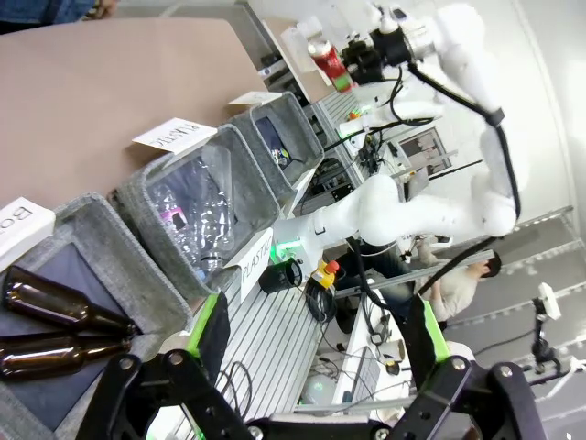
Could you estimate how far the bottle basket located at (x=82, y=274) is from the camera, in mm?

Looks like 397 millimeters.

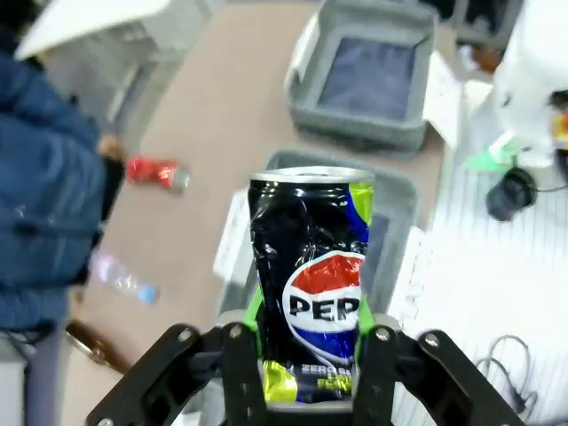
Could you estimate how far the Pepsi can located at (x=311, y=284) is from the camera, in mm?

Looks like 115 millimeters.

